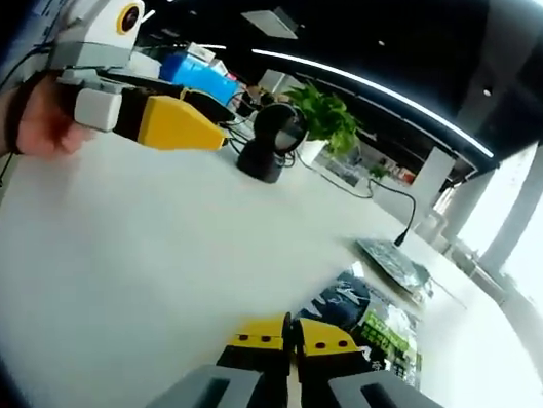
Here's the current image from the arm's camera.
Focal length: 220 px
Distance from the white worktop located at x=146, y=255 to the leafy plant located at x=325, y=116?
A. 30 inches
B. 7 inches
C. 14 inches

A

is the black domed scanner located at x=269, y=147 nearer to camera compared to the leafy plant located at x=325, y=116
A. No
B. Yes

B

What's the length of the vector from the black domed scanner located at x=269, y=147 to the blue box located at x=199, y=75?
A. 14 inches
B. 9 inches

A

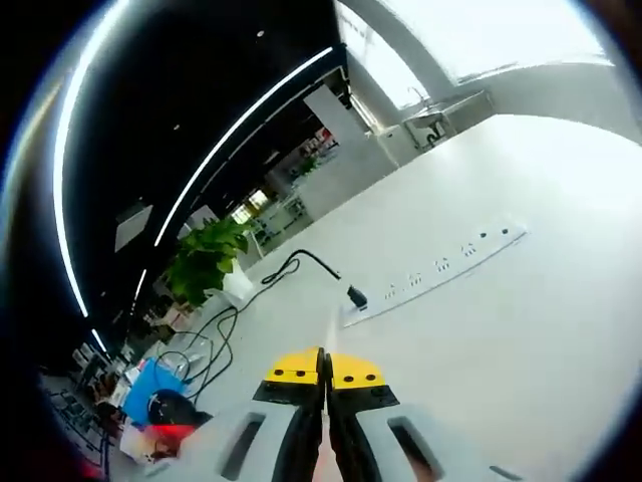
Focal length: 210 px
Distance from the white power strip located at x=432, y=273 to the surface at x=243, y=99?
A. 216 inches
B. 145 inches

B

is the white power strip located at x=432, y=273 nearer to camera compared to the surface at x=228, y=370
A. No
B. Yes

B

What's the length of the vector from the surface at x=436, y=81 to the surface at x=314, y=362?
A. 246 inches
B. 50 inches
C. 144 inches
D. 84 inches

D

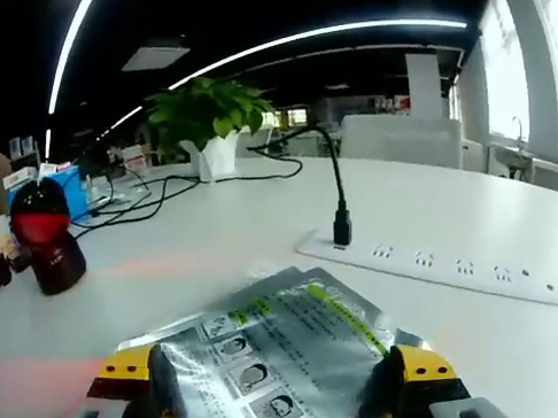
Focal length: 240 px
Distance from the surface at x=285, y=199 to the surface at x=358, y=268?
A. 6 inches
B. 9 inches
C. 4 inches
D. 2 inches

B

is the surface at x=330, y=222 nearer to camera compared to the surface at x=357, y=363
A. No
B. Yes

A

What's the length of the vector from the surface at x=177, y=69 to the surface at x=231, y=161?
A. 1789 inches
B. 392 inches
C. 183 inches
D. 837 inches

C

